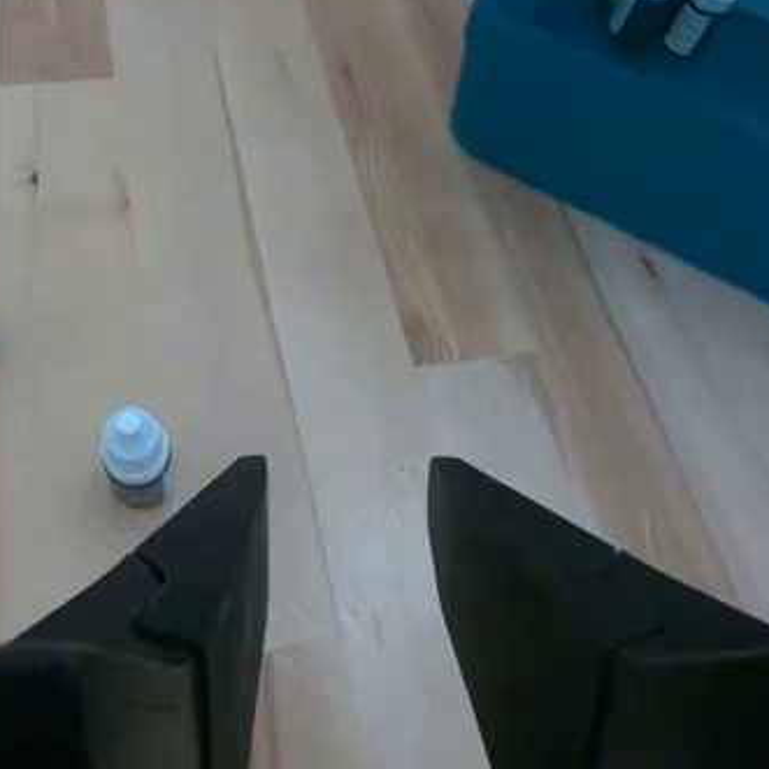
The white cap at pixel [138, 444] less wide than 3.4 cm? yes
